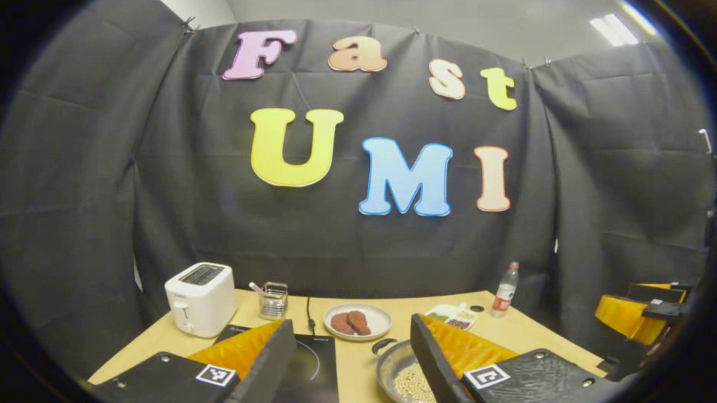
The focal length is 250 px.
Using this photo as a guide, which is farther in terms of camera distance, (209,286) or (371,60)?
(371,60)

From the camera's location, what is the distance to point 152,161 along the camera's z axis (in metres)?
0.81

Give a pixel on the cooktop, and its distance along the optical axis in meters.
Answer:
[308,381], 0.366 meters

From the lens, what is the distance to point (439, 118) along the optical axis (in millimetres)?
989

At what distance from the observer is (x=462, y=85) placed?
1005 millimetres

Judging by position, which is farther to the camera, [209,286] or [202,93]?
[202,93]

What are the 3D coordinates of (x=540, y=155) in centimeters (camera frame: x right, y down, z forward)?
(99.1, -28.8, 104.4)

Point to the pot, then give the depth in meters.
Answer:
(400, 381), 0.401 meters

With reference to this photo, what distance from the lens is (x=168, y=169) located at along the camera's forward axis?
32.37 inches

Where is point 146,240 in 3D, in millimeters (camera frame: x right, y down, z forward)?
(-978, 205, 803)

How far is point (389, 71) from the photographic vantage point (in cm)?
95.4

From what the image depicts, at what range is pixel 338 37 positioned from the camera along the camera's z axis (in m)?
0.92

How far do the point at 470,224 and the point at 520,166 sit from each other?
0.47 m

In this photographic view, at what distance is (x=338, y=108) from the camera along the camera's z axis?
928mm

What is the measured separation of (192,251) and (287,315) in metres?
0.52

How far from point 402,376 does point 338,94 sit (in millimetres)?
1099

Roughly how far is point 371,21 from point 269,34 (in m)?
0.57

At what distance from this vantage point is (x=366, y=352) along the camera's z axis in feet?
1.77
